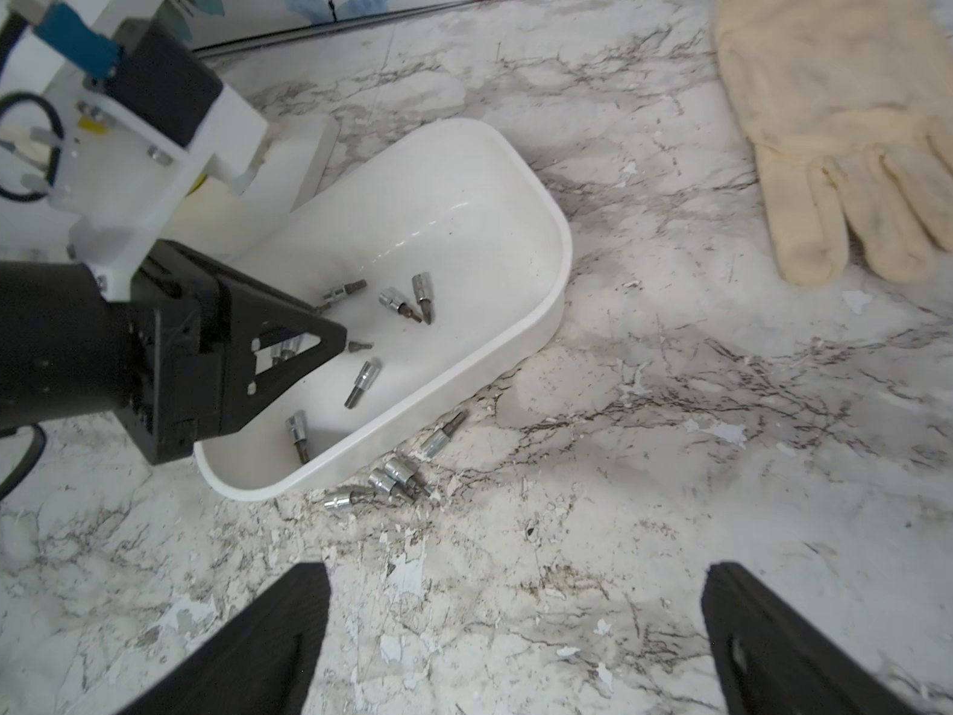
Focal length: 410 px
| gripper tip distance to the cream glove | 0.353 meters |
